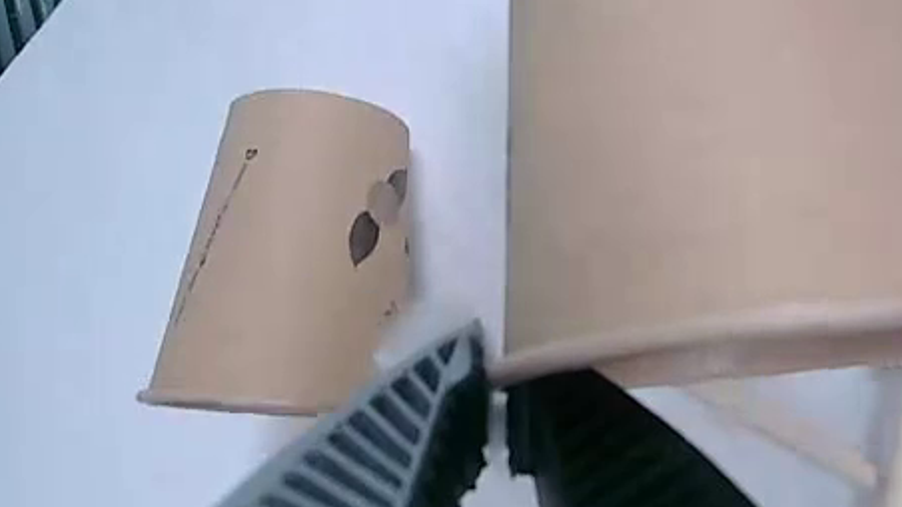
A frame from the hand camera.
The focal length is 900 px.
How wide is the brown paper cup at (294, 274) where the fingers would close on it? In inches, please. roughly 2.2 inches
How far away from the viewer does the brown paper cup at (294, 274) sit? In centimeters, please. roughly 22.5 centimeters
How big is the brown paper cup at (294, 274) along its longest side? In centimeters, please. roughly 8.5 centimeters
